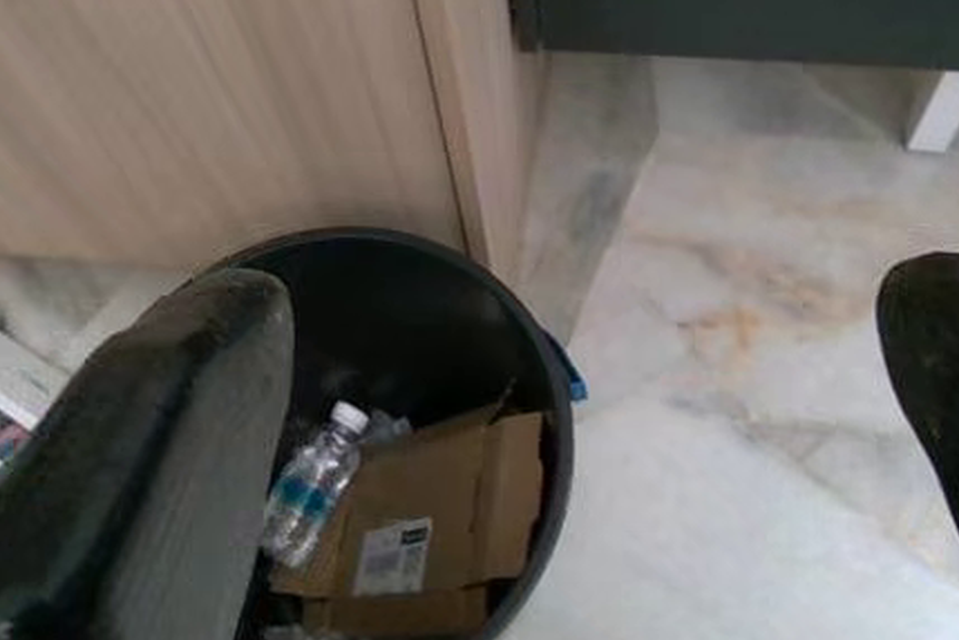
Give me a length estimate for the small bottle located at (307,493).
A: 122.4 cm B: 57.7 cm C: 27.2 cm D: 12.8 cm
D
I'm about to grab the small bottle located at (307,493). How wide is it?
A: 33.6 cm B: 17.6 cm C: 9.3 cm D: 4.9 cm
D
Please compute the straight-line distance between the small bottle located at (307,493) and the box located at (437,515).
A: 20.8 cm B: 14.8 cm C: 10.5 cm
B
